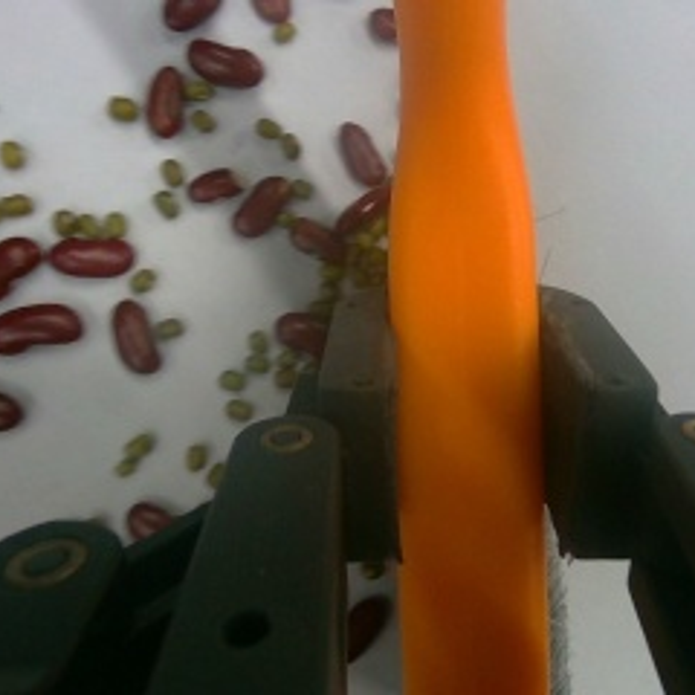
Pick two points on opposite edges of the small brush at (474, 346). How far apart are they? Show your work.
Actual size ≈ 1.8 cm
Edges: (399, 349), (538, 345)
Size in pixels = √((538 − 399)² + (349 − 345)²) = 139 px
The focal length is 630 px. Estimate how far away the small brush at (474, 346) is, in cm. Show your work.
Depth = focal length × actual size ÷ size in pixels = 630 × 1.8 ÷ 139 = 8.2 cm
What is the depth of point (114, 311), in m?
0.13
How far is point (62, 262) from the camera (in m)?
0.12
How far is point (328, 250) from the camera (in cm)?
14.0
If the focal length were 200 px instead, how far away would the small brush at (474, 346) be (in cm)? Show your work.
Depth = focal length × actual size ÷ size in pixels = 200 × 1.8 ÷ 139 = 2.6 cm
